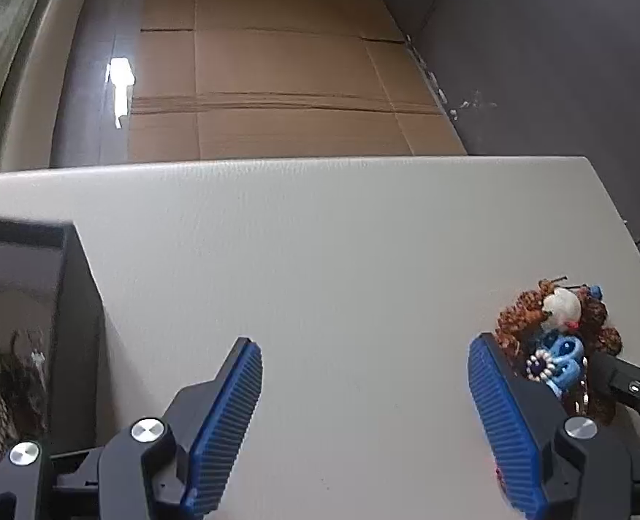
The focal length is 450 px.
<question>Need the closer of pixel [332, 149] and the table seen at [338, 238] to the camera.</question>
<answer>The table seen at [338, 238].</answer>
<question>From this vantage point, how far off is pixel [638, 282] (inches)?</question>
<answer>9.8 in.</answer>
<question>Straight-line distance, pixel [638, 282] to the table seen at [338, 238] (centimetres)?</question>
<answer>21.1 cm.</answer>
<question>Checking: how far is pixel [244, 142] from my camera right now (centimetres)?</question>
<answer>80.3 cm.</answer>
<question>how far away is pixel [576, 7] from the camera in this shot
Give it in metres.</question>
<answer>0.591 m.</answer>
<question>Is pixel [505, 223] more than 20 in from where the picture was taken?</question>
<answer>No.</answer>
